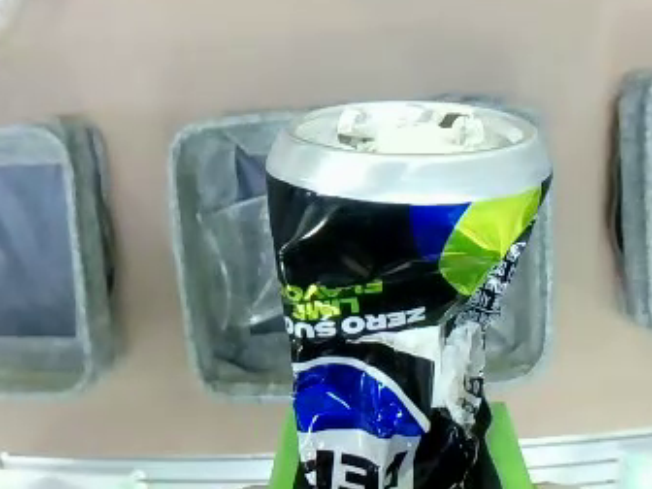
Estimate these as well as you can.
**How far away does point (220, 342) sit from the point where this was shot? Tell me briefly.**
Approximately 58.6 centimeters.

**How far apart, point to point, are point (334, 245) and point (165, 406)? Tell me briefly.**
I'd say 57.6 centimeters.

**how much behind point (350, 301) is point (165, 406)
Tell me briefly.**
I'd say 53.2 centimeters.

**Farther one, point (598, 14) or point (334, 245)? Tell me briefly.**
point (598, 14)

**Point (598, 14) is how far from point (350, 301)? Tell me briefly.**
roughly 54.7 centimeters

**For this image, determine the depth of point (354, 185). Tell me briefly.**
10.0 centimeters, roughly.

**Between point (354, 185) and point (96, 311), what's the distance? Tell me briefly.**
About 50.1 centimeters.

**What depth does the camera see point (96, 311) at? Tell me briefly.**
I'd say 55.7 centimeters.

